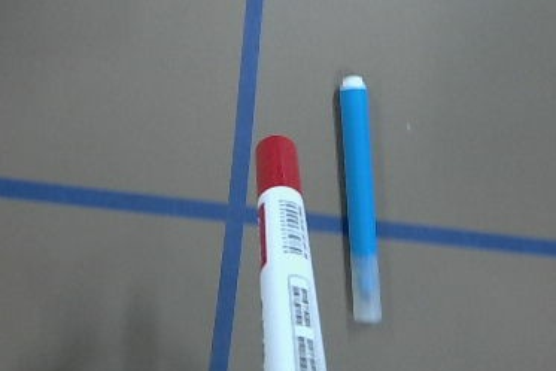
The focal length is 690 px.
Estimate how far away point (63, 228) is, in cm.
36.1
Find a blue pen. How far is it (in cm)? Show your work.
Location: (355, 102)
Edges: (352, 76), (368, 323)
Size in the image = √((368 − 352)² + (323 − 76)²) = 248 px
True size ≈ 13.7 cm
Distance = focal length × true size ÷ size in the image = 690 × 13.7 ÷ 248 = 38.1 cm
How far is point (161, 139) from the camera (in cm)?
37.8
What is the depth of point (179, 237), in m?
0.37
